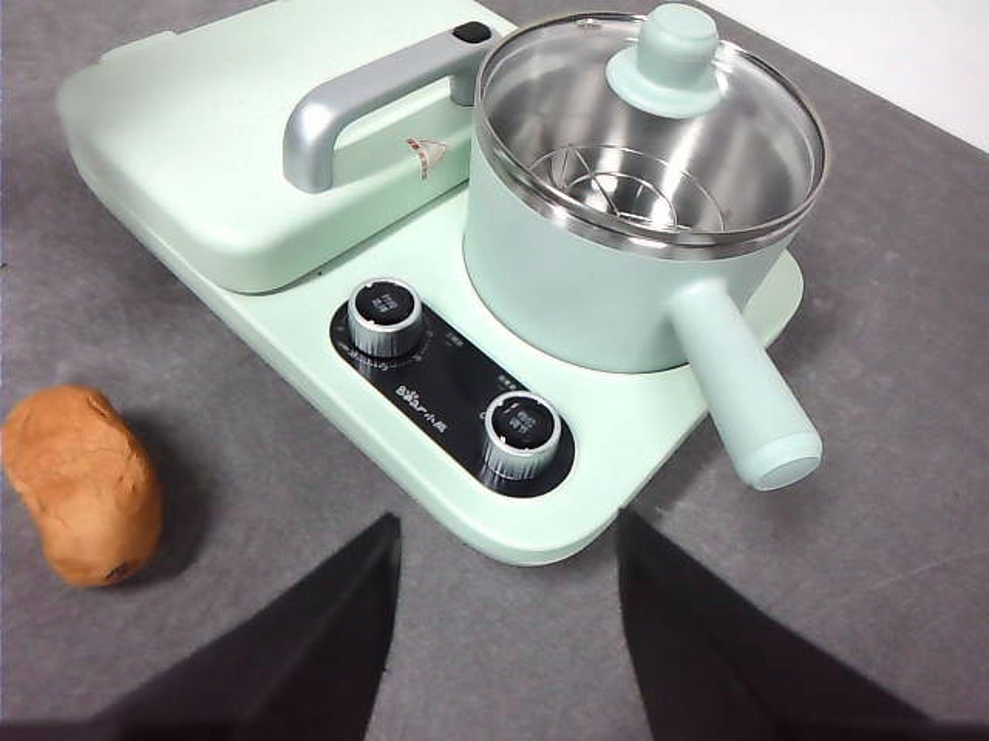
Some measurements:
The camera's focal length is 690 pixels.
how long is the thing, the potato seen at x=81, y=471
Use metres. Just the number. 0.089
